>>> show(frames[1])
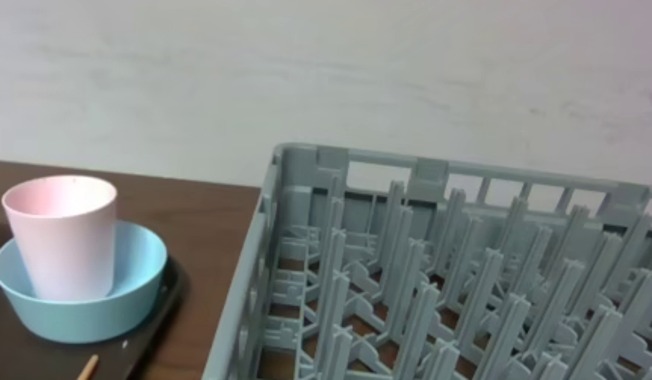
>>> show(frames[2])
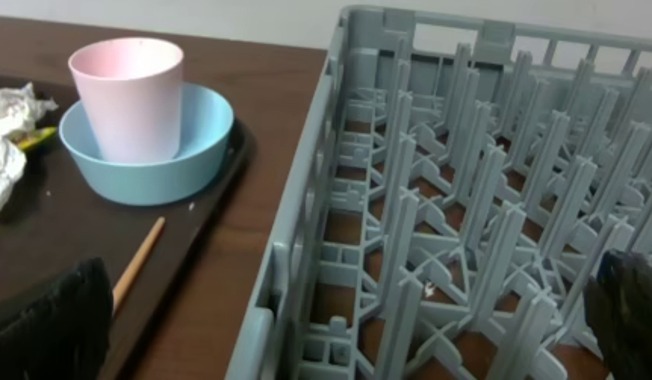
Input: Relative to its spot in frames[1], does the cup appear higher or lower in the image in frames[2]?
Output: higher
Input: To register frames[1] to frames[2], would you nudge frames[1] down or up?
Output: up
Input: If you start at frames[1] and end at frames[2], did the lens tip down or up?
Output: down
